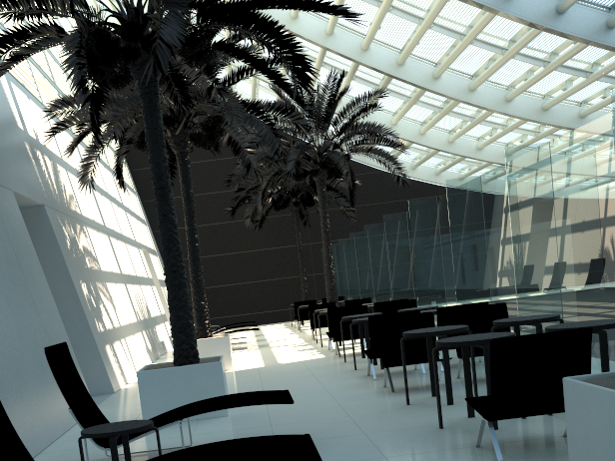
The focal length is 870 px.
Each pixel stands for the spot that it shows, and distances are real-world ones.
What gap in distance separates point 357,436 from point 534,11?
38.1ft

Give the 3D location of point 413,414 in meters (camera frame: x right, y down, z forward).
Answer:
(1.06, 1.82, 8.57)

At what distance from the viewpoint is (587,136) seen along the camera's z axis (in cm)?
930

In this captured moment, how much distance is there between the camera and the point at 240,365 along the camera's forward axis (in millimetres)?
16734

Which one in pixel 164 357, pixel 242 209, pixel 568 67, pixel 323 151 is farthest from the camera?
pixel 242 209

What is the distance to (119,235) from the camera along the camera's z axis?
23.2 metres

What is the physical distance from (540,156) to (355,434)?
4.25 m

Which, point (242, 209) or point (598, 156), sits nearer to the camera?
point (598, 156)

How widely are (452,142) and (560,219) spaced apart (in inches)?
765

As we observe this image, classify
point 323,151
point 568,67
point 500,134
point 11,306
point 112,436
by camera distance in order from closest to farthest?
point 112,436 < point 11,306 < point 568,67 < point 323,151 < point 500,134

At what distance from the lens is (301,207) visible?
33895 mm

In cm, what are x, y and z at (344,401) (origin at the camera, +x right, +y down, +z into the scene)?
(45, 198, 1005)

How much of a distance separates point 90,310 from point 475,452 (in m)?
9.68

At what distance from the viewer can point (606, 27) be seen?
1726cm

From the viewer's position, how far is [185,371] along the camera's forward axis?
990cm

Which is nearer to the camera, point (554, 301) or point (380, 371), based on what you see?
point (554, 301)

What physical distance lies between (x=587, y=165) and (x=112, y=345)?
934 cm

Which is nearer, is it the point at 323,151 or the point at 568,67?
the point at 568,67

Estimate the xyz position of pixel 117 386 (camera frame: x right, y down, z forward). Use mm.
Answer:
(-3253, 2635, 14558)

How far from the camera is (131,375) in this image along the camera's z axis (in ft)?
54.1

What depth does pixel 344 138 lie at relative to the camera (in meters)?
24.7

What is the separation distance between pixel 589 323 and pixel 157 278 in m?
23.5

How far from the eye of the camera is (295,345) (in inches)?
810
